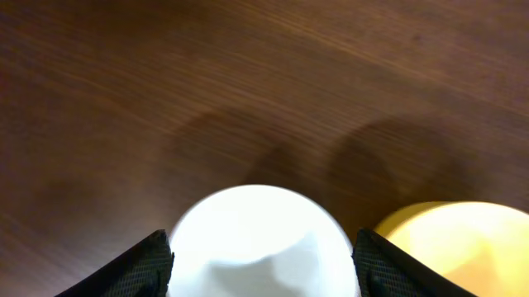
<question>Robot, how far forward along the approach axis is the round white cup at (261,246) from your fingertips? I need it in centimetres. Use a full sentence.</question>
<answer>Looking down the gripper's axis, the fingertips are behind the round white cup at (261,246) by 8.6 centimetres.</answer>
